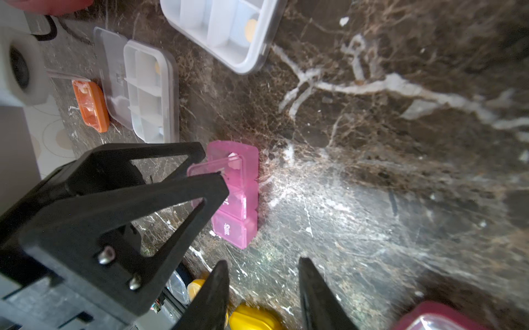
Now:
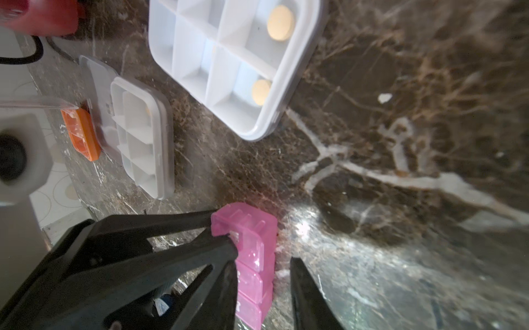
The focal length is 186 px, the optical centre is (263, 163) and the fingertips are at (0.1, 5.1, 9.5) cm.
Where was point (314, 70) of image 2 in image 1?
[293, 8]
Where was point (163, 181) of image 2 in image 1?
[169, 133]
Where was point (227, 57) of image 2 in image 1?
[224, 2]
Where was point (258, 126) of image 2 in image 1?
[249, 57]
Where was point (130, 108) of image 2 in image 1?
[141, 66]
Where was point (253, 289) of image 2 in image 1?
[238, 206]
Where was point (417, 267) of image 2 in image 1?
[376, 162]
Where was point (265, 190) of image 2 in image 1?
[257, 126]
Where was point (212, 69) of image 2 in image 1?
[212, 14]
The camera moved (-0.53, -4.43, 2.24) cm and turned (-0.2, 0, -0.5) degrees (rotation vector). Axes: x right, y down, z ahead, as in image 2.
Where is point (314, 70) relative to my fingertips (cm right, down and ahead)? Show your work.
In image 1: (293, 8)
Lens distortion: small, but non-square pixels can throw off triangulation
Estimated depth ≈ 8.2 cm
Right of the camera ≈ 2.3 cm
Down from the camera ≈ -3.9 cm
Offset = (right, down, depth) - fingertips = (2.3, -3.9, 8.2) - (0.1, 5.1, 9.5) = (2.2, -9.0, -1.3) cm
If I closed now, would that point be between the fingertips? no
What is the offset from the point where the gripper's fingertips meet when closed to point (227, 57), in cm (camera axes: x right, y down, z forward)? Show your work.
In image 1: (224, 2)
Lens distortion: small, but non-square pixels can throw off triangulation
Estimated depth ≈ 8.8 cm
Right of the camera ≈ -1.7 cm
Down from the camera ≈ -4.7 cm
Offset = (right, down, depth) - fingertips = (-1.7, -4.7, 8.8) - (0.1, 5.1, 9.5) = (-1.8, -9.8, -0.7) cm
If I closed now, would that point be between the fingertips? no
